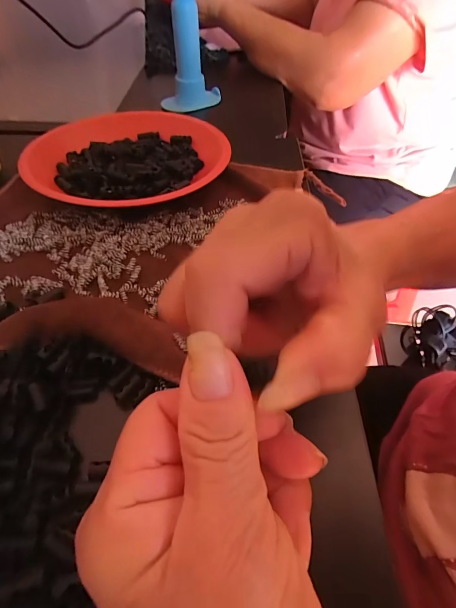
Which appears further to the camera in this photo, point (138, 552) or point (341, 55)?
point (341, 55)

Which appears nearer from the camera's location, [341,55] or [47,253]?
[47,253]

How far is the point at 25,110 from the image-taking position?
2.343 ft

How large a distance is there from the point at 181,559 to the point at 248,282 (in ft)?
0.257

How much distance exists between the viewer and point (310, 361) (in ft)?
0.383

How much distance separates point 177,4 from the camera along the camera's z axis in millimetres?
435

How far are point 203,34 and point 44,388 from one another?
75.6cm

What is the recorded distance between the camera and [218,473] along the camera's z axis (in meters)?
0.099

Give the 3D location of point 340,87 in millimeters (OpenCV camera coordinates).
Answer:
(164, -318, 529)

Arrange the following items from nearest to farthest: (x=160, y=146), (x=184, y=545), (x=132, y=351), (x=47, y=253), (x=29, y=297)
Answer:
(x=184, y=545) → (x=132, y=351) → (x=29, y=297) → (x=47, y=253) → (x=160, y=146)

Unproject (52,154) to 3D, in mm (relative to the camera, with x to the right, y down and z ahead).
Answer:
(-177, -151, 365)

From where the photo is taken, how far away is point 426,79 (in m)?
0.613

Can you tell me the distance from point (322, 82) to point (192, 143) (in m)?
0.273

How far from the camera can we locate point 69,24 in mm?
430

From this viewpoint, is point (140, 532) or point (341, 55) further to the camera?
point (341, 55)

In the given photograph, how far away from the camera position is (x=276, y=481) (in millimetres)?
125

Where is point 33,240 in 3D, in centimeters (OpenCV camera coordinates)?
(-16.3, -5.3, 30.3)

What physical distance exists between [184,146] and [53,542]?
36.4 centimetres

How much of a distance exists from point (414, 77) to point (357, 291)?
65.9cm

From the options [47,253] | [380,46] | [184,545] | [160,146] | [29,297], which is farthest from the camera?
[380,46]

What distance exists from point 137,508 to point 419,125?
776 mm

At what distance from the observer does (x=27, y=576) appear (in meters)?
0.149

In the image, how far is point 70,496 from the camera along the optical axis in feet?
0.583
